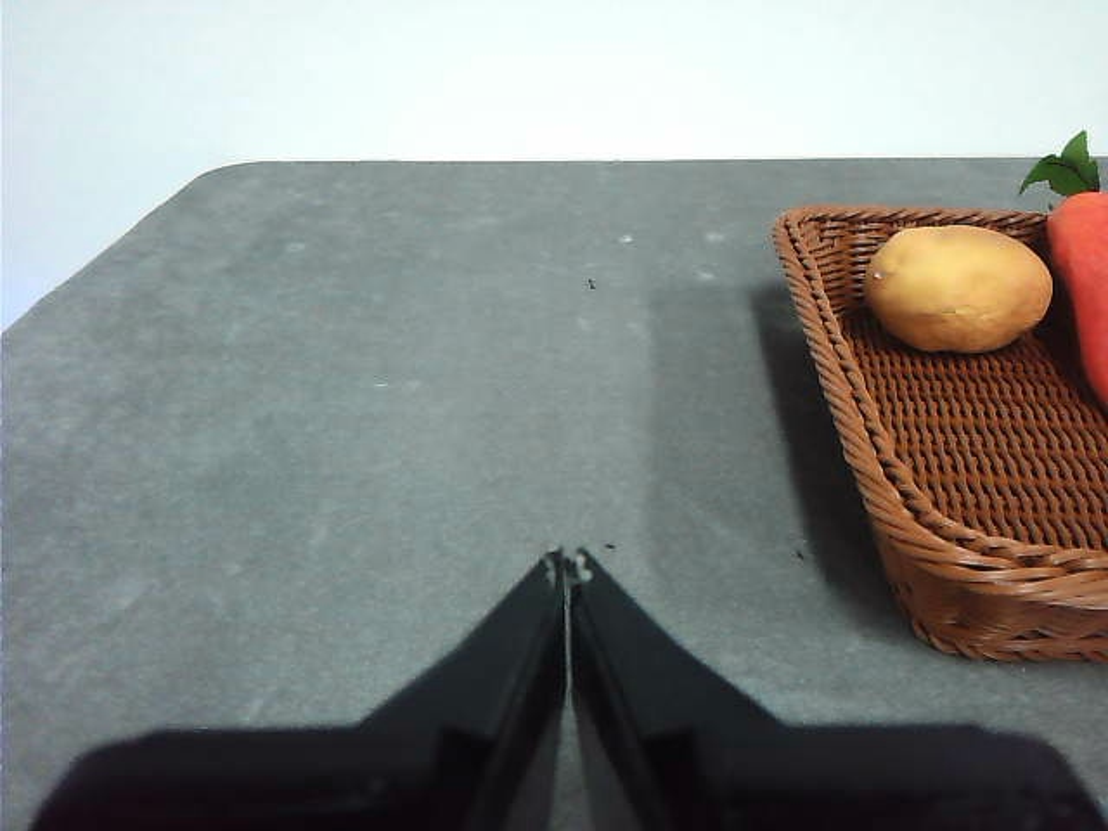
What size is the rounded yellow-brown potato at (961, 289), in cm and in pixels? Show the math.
Real size ~ 8.6 cm
Opposite edges: (864, 289), (1051, 289)
Size in the image = 1051 - 864 = 187 px
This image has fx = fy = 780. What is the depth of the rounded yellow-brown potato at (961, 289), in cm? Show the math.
Distance = focal length * real size / size in the image = 780 * 8.6 / 187 = 35.9 cm
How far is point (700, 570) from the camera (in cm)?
29.1
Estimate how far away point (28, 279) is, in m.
0.780
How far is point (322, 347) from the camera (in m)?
0.433
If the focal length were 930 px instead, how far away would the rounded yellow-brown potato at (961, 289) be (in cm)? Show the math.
Distance = focal length * real size / size in the image = 930 * 8.6 / 187 = 42.8 cm
